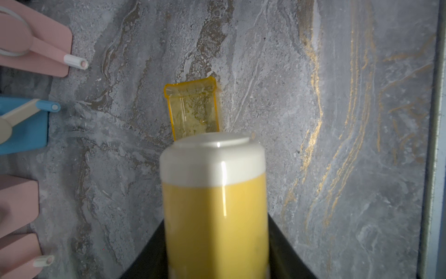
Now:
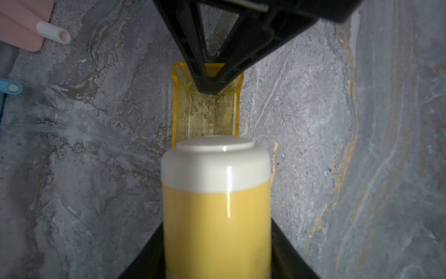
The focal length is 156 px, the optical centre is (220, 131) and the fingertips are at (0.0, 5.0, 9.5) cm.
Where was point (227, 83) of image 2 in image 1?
[210, 87]
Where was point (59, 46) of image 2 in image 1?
[80, 70]
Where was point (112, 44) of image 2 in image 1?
[119, 64]
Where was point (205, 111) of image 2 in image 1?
[195, 112]
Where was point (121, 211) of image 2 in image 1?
[140, 191]
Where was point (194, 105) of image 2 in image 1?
[185, 107]
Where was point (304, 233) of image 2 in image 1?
[280, 203]
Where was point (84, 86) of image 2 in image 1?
[102, 99]
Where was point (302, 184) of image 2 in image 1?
[276, 164]
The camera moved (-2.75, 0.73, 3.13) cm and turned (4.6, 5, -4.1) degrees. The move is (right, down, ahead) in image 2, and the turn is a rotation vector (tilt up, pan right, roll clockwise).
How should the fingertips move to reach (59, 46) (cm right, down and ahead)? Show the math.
Same point in image 1: (80, 70)
Lens distortion: small
Corrected for the turn = (80, 70) rotated by (-4.6, -5, 4.1) degrees = (63, 69)
Parallax in y = 69 − 46 = 23 px
Pixels from centre = 69 − 131 = -62 px
Depth = (focal length × move down − pixels from centre × move ahead) / parallax = (156 × 0.73 − (-62) × 3.13) / 23 = (113.88 − (-194.06)) / 23 = 307.94 / 23 = 13.4 cm
Right of the camera ≈ -13.9 cm
Down from the camera ≈ -6.9 cm
Offset = (right, down, depth) − fingertips = (-13.9, -6.9, 13.4) − (0.0, 5.0, 9.5) = (-13.9, -11.9, 3.9) cm
Between the fingers? no
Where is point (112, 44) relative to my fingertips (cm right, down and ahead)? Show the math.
Same point in image 1: (119, 64)
Lens distortion: small
Corrected for the turn = (119, 64) rotated by (-4.6, -5, 4.1) degrees = (107, 67)
Parallax in y = 67 − 44 = 23 px
Pixels from centre = 67 − 131 = -64 px
Depth = (focal length × move down − pixels from centre × move ahead) / parallax = (156 × 0.73 − (-64) × 3.13) / 23 = (113.88 − (-200.32)) / 23 = 314.2 / 23 = 13.7 cm
Right of the camera ≈ -9.5 cm
Down from the camera ≈ -7.2 cm
Offset = (right, down, depth) − fingertips = (-9.5, -7.2, 13.7) − (0.0, 5.0, 9.5) = (-9.5, -12.2, 4.2) cm
Between the fingers? no
